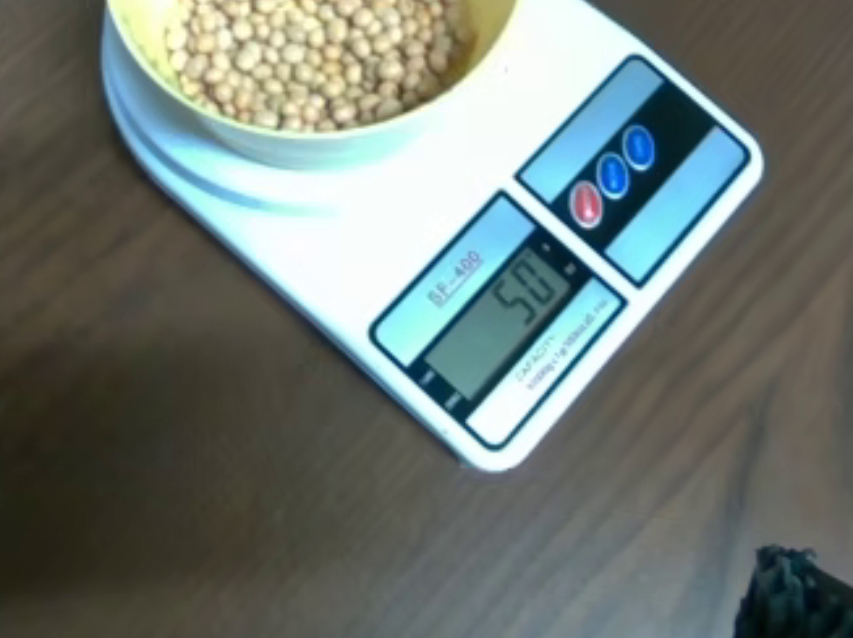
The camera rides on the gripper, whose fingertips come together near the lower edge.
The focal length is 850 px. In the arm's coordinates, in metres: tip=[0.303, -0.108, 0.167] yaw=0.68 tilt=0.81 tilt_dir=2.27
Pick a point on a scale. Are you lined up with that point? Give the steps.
Scale: at (482, 254)
Spot straight below the gripper: (352, 622)
Gap right in the image ≈ 0.042 m
Gap up in the image ≈ 0.110 m
Image right, in the arm's axes = (cos(yaw), sin(yaw)) = (cos(0.68), sin(0.68)) = (0.778, 0.629)
Image up, in the arm's axes = (-sin(yaw), cos(yaw)) = (-0.629, 0.778)
Move = gap right × image right + gap up × image up = 0.042 × (0.778, 0.629) + 0.110 × (-0.629, 0.778) = (-0.037, 0.112) m
Target = tip + move = (0.303, -0.108) + (-0.037, 0.112) = (0.266, 0.004) m
Length of the move = √((-0.037)² + 0.112²) = 0.118 m
Lined up (within 0.02 m)? 0.118 ≥ 0.02, so no
